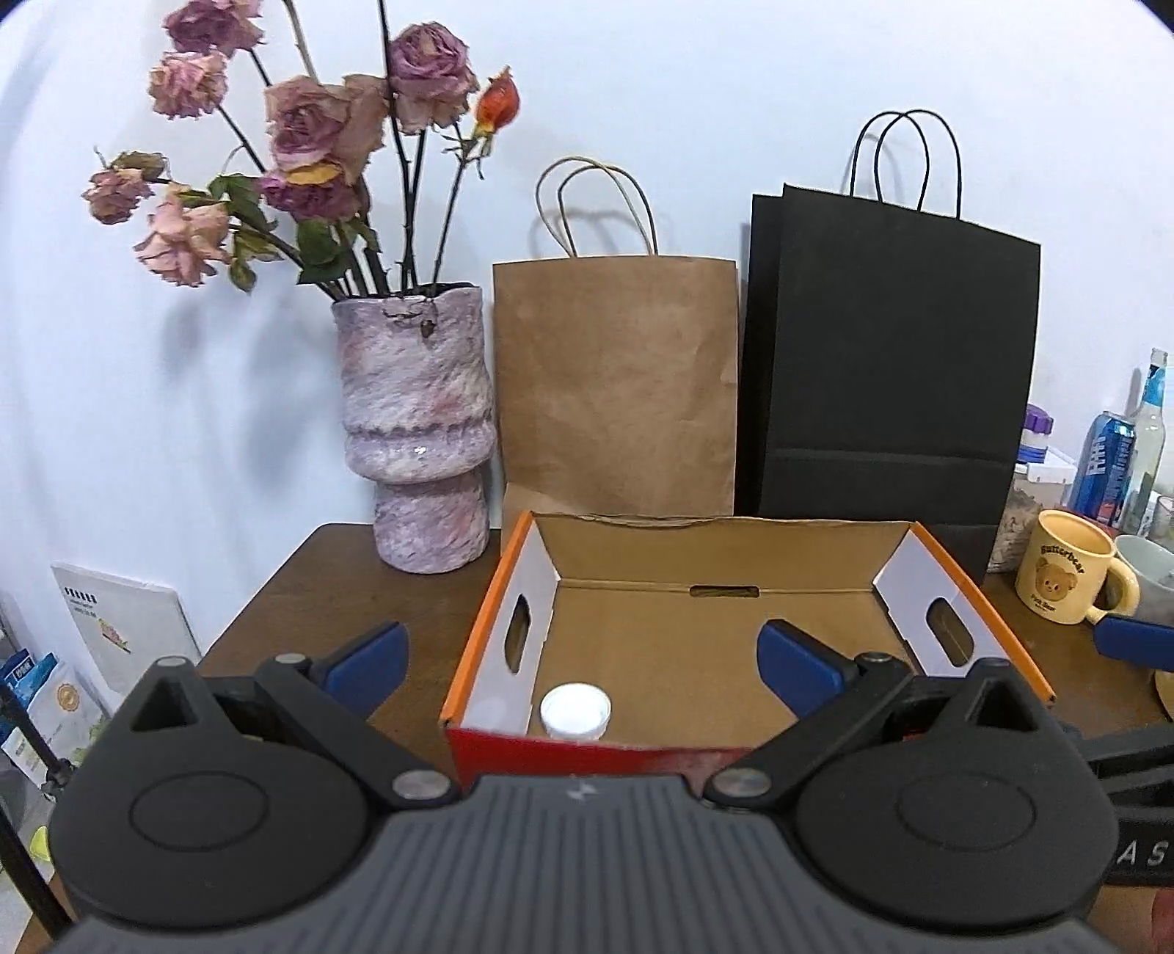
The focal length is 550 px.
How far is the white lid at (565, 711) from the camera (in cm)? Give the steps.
True span ≈ 4.2 cm
Edges: (539, 711), (610, 711)
Span in pixels = 610 - 539 = 71 px
Depth = focal length · true span / span in pixels = 550 · 4.2 / 71 = 32.5 cm
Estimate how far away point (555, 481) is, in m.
0.481
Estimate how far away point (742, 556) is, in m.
0.430
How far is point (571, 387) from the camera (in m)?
0.449
